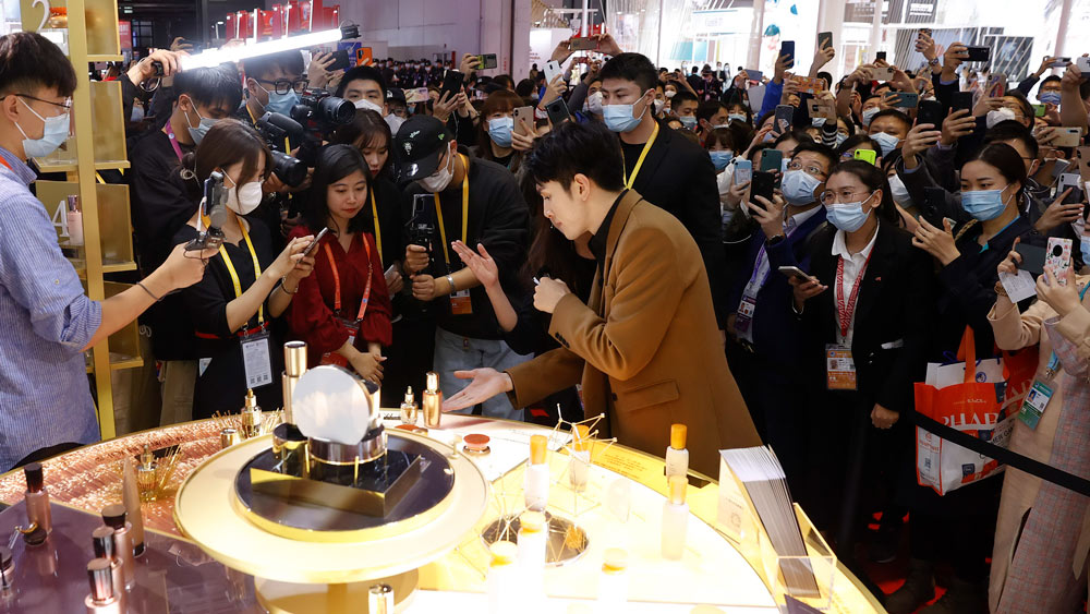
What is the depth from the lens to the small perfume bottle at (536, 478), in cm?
154.9
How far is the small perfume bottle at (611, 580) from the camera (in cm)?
117.5
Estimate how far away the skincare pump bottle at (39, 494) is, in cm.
145.5
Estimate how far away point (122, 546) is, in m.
1.28
